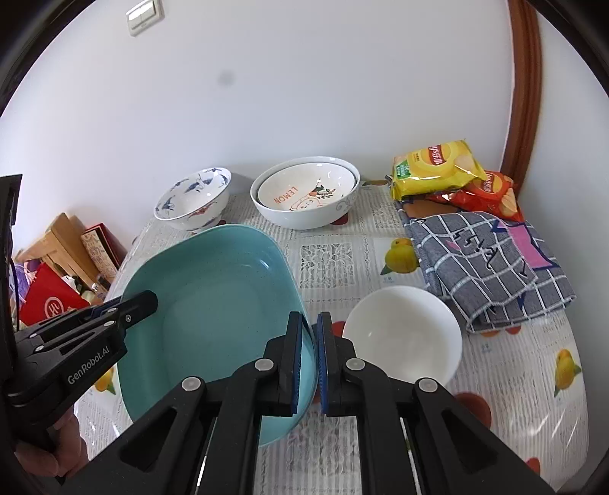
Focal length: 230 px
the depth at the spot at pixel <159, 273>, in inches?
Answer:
6.1 in.
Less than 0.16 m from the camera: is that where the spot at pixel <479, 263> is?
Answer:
No.
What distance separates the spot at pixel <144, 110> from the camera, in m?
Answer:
0.366 m.
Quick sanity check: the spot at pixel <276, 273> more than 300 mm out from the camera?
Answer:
No.
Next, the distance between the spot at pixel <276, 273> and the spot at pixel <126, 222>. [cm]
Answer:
75.4 cm.
